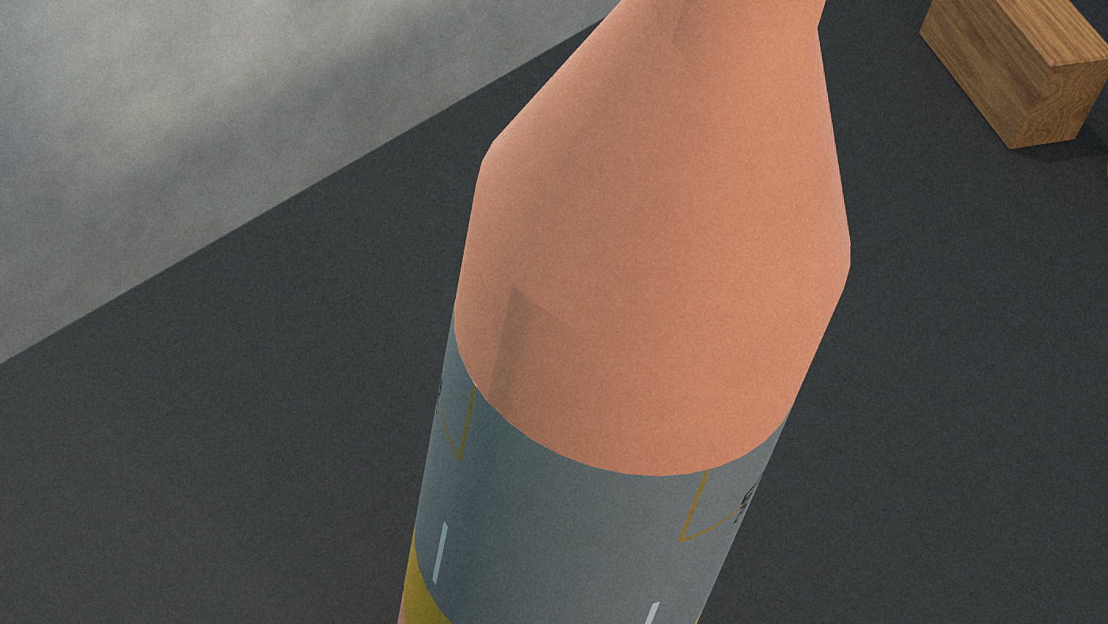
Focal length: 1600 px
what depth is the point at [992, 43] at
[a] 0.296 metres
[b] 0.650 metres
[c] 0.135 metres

b

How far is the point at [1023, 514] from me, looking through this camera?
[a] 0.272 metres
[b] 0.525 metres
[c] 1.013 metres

b

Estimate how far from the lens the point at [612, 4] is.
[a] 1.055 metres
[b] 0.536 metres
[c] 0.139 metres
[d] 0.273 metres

a

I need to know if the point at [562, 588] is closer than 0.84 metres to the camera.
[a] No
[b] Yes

b

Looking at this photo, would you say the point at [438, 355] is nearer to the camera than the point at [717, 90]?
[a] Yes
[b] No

b

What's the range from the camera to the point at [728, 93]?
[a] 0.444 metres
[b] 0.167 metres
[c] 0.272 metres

c

